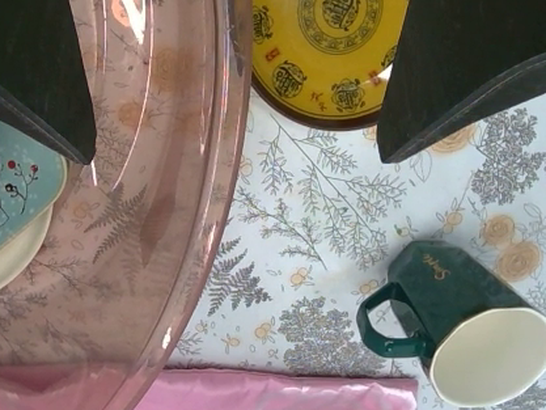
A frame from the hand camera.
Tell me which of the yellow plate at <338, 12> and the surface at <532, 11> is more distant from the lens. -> the yellow plate at <338, 12>
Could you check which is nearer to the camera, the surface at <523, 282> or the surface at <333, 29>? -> the surface at <333, 29>
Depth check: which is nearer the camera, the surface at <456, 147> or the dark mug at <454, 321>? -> the dark mug at <454, 321>
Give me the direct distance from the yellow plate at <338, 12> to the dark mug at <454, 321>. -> 20.6 centimetres
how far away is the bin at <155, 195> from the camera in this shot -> 37.0 centimetres
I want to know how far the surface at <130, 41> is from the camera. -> 32.3 centimetres
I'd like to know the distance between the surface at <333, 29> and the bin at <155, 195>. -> 16.6 centimetres
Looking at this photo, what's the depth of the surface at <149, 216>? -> 37.6 centimetres
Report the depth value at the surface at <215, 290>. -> 41.3 centimetres
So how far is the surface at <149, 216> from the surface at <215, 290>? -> 8.3 centimetres
